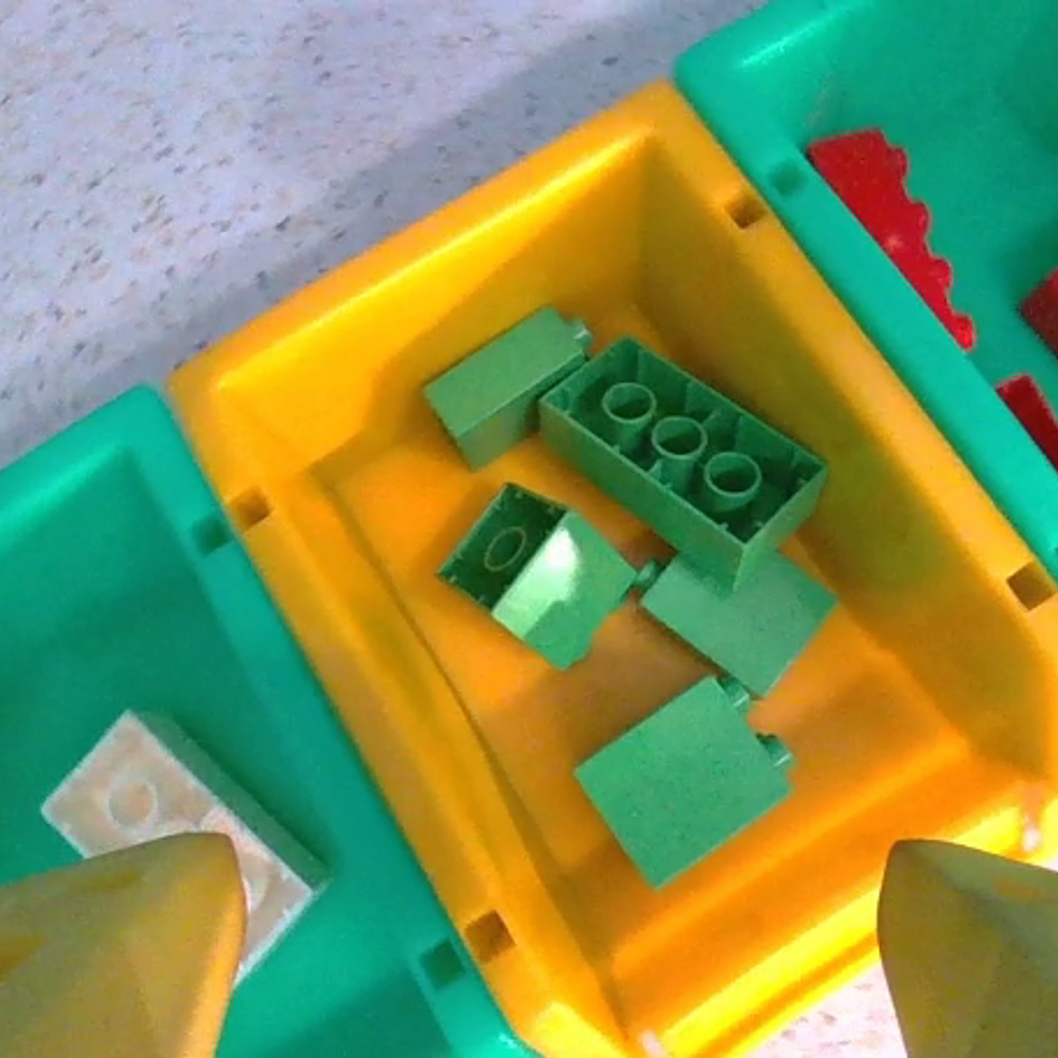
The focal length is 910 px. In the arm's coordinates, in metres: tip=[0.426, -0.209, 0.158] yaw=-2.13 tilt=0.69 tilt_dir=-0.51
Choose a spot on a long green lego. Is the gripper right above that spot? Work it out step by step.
Long green lego: at (708, 474)
Going straight down, the gripper lands at: (582, 807)
Offset right in the image: about 0.030 m
Offset up in the image: about 0.077 m
Image right, in the arm's axes = (cos(yaw), sin(yaw)) = (cos(-2.13), sin(-2.13)) = (-0.531, -0.848)
Image up, in the arm's axes = (-sin(yaw), cos(yaw)) = (0.848, -0.531)
Move = offset right * image right + offset up * image up = 0.030 * (-0.531, -0.848) + 0.077 * (0.848, -0.531) = (0.049, -0.066) m
New position = tip + move = (0.426, -0.209) + (0.049, -0.066) = (0.475, -0.275) m
Length of the move = sqrt(0.049^2 + (-0.066)^2) = 0.082 m
Lined up (within 0.02 m)? 0.082 >= 0.02, so no
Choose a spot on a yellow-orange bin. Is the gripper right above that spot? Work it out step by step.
Yellow-orange bin: at (940, 708)
Going straight down, the gripper lands at: (582, 807)
Offset right in the image: about 0.087 m
Offset up in the image: about 0.025 m
Image right, in the arm's axes = (cos(yaw), sin(yaw)) = (cos(-2.13), sin(-2.13)) = (-0.531, -0.848)
Image up, in the arm's axes = (-sin(yaw), cos(yaw)) = (0.848, -0.531)
Move = offset right * image right + offset up * image up = 0.087 * (-0.531, -0.848) + 0.025 * (0.848, -0.531) = (-0.025, -0.087) m
New position = tip + move = (0.426, -0.209) + (-0.025, -0.087) = (0.401, -0.296) m
Length of the move = sqrt((-0.025)^2 + (-0.087)^2) = 0.091 m
Lined up (within 0.02 m)? 0.091 >= 0.02, so no
